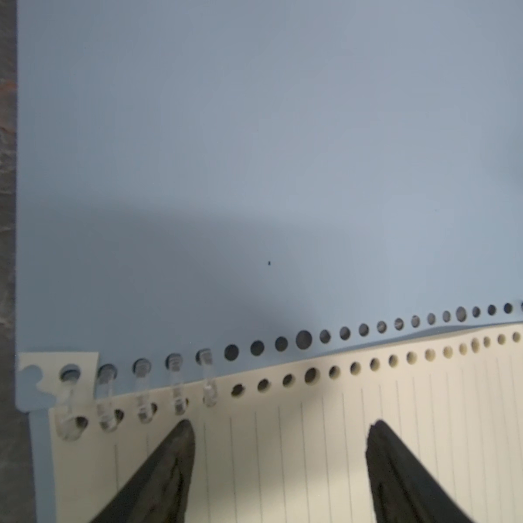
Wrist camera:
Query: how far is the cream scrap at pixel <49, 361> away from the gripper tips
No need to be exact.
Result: 8 centimeters
